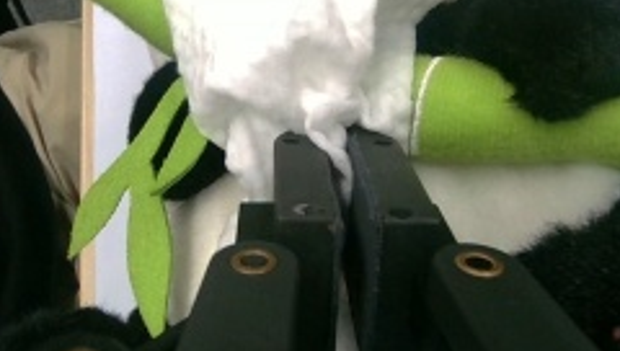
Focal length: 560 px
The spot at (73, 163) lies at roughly 33.2 cm from the camera.
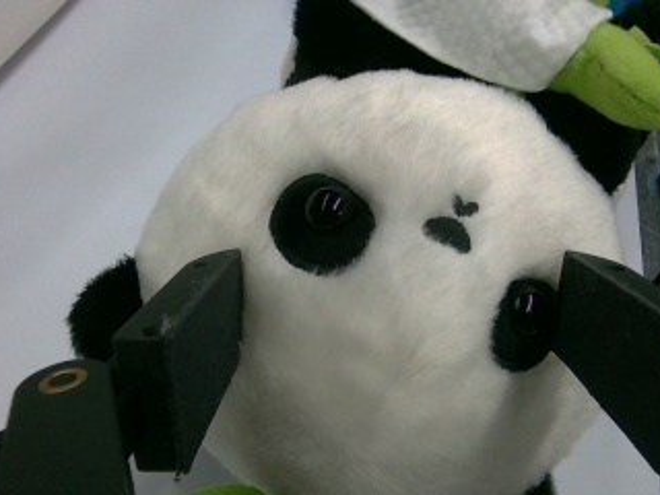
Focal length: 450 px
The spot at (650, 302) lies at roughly 6.5 cm from the camera.
